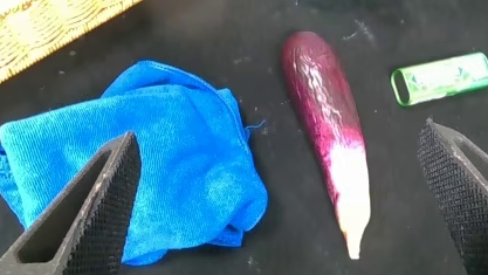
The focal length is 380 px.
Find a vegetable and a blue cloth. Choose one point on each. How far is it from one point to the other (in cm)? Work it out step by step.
Vegetable: pixel (317, 83), depth ≈ 27.3 cm
Blue cloth: pixel (200, 203), depth ≈ 23.1 cm
Gap across the image ≈ 11.3 cm
Depth gap = 27.3 - 23.1 = 4.2 cm
Straight-line distance = √(gap across the image² + depth gap²) = √(11.3² + 4.2²) = 12.1 cm
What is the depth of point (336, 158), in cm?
27.0
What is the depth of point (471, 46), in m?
0.345
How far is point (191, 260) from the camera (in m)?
0.266
